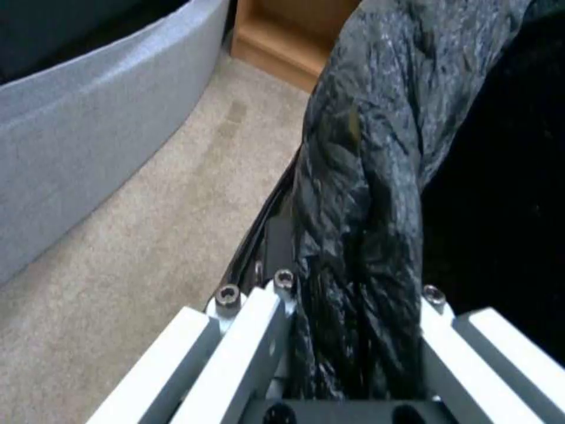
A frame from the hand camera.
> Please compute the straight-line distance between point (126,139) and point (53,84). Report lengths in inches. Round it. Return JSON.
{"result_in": 6}
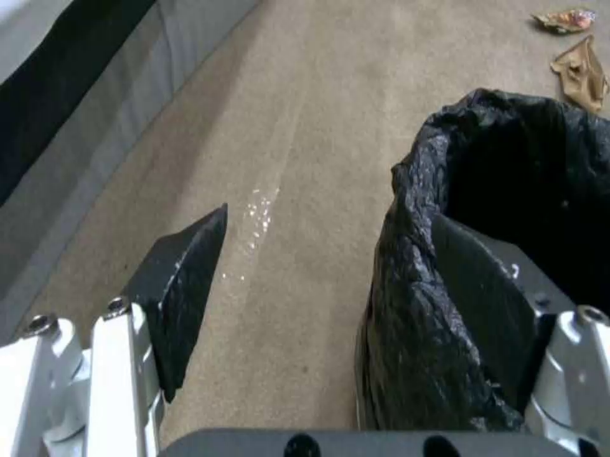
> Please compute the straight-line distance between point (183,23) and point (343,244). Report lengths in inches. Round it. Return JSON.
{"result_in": 16}
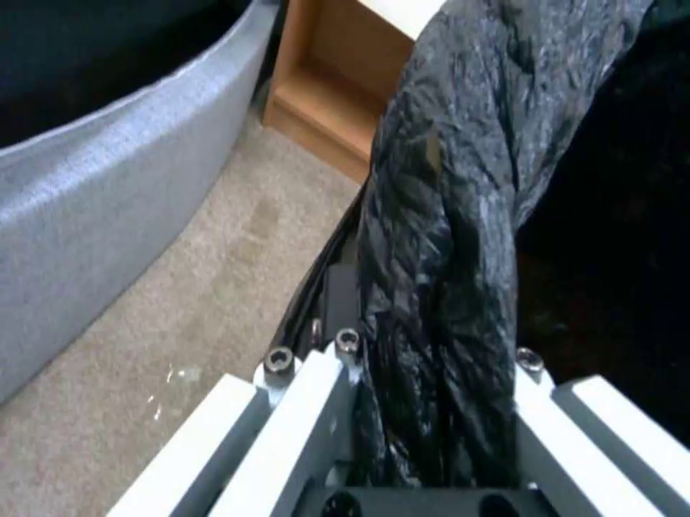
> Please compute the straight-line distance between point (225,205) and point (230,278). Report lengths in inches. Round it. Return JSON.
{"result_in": 5}
